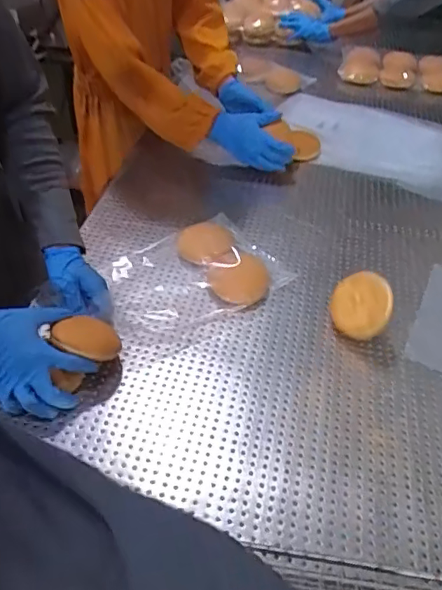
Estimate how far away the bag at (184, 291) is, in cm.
89.4
